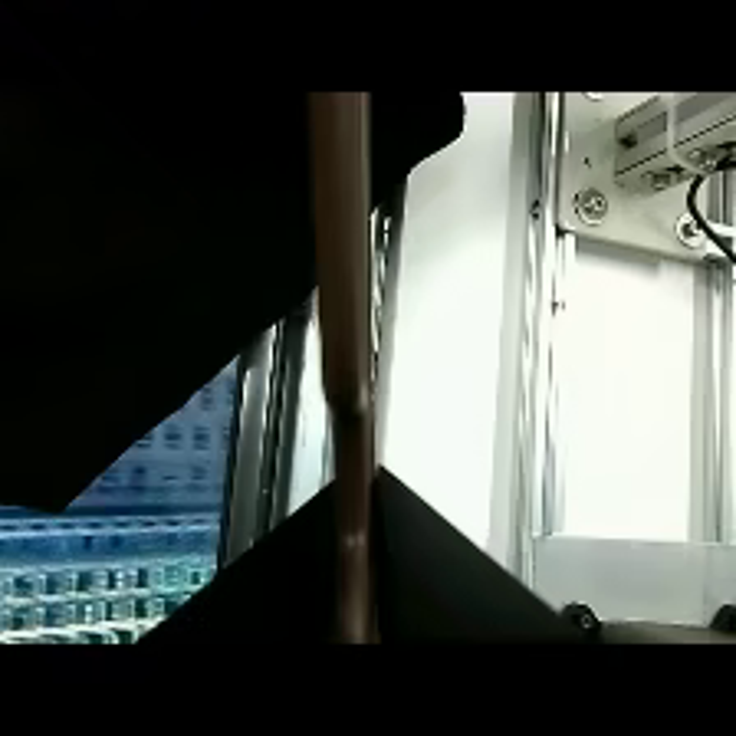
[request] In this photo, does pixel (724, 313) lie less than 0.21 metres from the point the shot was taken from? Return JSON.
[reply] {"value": false}
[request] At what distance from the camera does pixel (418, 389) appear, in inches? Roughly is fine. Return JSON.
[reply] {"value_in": 15}
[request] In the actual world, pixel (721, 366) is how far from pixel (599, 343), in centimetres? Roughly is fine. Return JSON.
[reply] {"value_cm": 8}
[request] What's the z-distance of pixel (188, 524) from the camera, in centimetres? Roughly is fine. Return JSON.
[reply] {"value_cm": 34}
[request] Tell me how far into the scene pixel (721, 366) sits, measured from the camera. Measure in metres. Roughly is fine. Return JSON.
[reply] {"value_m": 0.45}
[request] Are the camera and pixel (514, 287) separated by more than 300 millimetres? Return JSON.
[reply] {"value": true}
